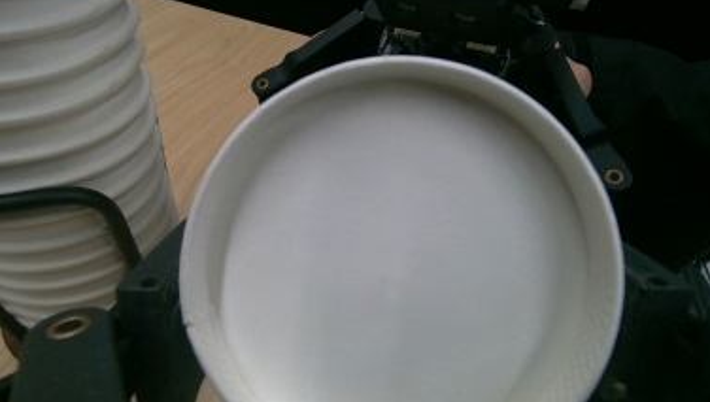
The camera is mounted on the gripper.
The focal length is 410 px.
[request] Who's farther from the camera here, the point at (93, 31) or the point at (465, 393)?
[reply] the point at (93, 31)
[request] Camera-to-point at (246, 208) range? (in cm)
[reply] 7.5 centimetres
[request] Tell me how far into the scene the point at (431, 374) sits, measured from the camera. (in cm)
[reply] 7.2 centimetres
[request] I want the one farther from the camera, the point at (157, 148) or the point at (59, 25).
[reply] the point at (157, 148)
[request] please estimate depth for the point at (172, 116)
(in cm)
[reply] 37.1 centimetres
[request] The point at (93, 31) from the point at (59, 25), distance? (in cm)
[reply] 1.2 centimetres
